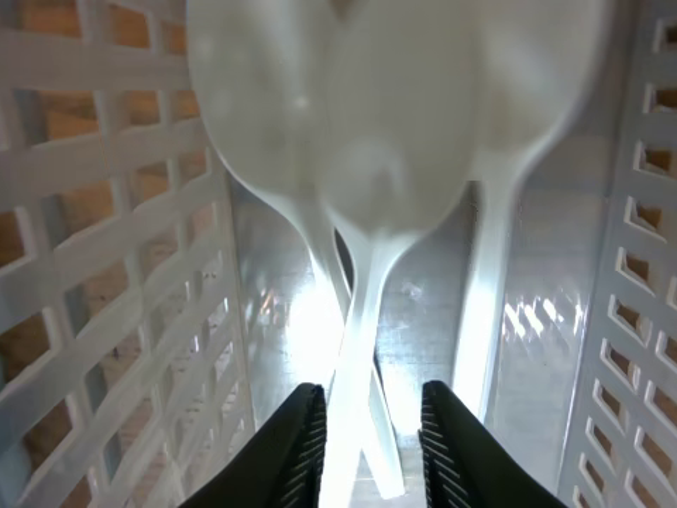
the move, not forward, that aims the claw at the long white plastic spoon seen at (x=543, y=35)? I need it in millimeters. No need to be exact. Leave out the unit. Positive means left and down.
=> (-43, -73)
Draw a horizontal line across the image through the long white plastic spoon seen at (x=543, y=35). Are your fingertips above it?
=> no
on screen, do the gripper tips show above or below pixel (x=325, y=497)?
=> above
